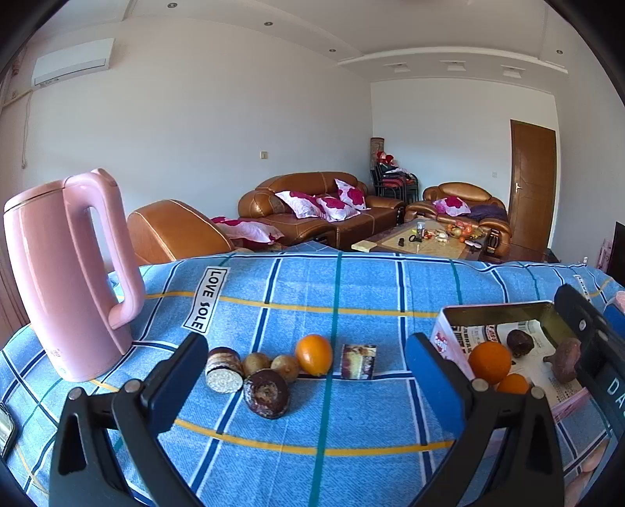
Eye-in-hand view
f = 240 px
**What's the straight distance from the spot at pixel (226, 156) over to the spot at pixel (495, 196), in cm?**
394.5 cm

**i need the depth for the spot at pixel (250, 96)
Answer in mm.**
2095 mm

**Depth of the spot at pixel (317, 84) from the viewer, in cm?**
269.5 cm

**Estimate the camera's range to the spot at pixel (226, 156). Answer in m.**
2.159 m

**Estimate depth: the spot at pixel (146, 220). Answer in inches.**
36.1 in

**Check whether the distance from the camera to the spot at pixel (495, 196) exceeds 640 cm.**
no

